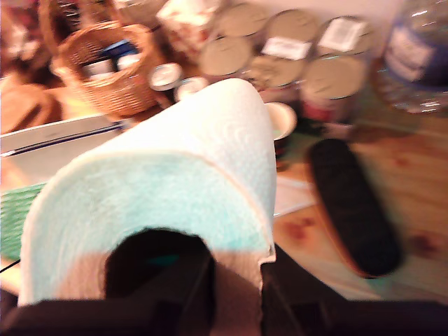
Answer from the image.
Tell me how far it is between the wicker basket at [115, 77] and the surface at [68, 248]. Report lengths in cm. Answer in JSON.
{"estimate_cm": 58.6}
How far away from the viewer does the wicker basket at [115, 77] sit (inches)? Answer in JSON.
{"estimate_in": 24.4}
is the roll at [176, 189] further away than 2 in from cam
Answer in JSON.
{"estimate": true}
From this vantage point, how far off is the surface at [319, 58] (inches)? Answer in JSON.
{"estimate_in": 22.1}
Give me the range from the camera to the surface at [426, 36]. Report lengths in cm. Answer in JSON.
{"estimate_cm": 47.6}
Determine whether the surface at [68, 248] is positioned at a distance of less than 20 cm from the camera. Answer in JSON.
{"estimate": true}
